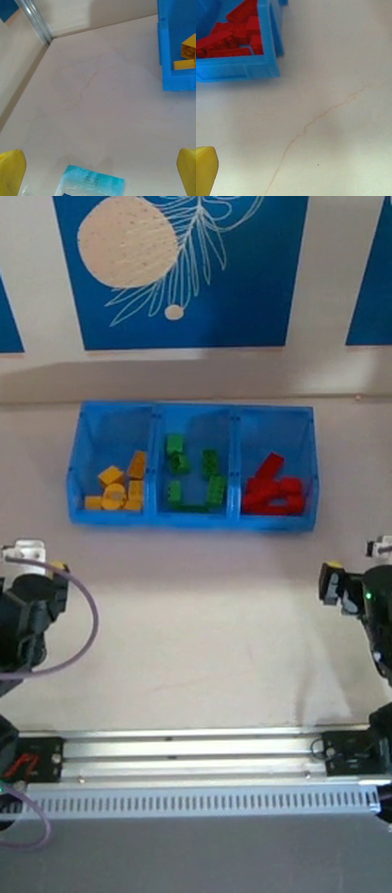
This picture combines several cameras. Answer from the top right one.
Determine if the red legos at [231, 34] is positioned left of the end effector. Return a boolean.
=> True
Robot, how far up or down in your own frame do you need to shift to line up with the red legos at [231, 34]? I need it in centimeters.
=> 0.3 centimetres up.
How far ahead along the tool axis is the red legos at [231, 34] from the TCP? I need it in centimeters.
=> Roughly 24.4 centimetres.
